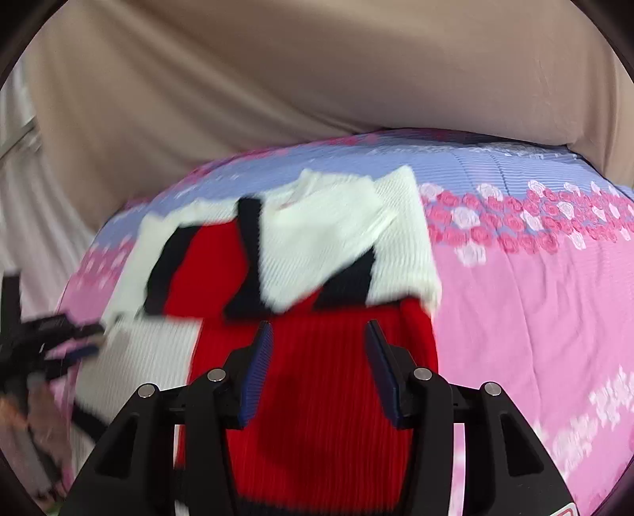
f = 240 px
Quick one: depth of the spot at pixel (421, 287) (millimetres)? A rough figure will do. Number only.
180
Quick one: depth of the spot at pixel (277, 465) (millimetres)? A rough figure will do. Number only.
135
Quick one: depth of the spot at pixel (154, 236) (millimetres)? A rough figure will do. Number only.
356
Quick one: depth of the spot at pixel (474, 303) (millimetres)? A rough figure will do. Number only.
187
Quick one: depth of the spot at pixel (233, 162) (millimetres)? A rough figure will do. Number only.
504
